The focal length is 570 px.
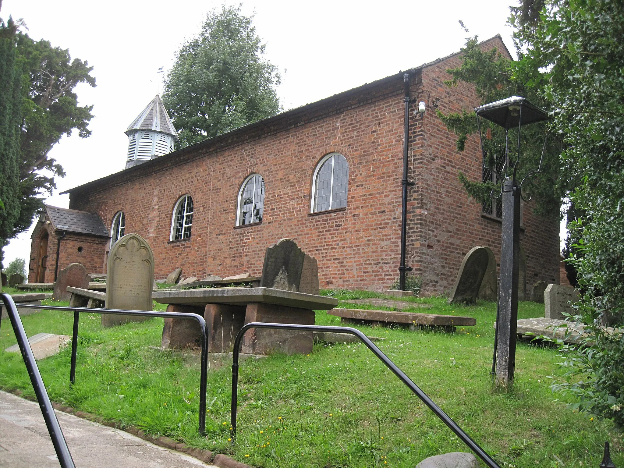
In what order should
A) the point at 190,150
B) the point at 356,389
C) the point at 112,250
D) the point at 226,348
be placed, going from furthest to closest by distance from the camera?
the point at 190,150 > the point at 112,250 > the point at 226,348 > the point at 356,389

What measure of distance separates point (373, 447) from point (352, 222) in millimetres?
11686

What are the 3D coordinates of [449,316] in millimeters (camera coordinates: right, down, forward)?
(2048, 1229, 8492)

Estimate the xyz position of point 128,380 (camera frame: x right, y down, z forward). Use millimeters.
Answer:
(-1893, 1504, 5887)

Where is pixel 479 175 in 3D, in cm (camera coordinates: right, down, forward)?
(473, -165, 1612)

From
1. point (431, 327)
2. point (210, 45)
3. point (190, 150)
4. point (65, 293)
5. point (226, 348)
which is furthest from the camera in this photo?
point (210, 45)

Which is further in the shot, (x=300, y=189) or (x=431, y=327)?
(x=300, y=189)

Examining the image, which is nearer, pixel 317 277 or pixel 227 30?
pixel 317 277

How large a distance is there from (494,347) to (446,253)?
9762 millimetres

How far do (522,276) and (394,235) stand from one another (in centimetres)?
387

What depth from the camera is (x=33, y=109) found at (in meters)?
29.2

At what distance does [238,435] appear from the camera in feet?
14.3

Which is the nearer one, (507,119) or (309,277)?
(507,119)

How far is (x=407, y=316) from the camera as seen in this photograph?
865 centimetres

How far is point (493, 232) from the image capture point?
16516mm

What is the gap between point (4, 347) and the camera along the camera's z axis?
21.3ft

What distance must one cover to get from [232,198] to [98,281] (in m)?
5.40

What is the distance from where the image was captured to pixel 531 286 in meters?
17.6

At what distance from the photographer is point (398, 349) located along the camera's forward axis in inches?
267

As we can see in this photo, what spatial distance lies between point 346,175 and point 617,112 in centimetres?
1289

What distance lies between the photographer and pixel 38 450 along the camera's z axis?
13.2 feet

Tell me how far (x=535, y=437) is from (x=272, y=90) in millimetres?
36518

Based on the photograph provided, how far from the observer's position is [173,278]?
69.8 ft
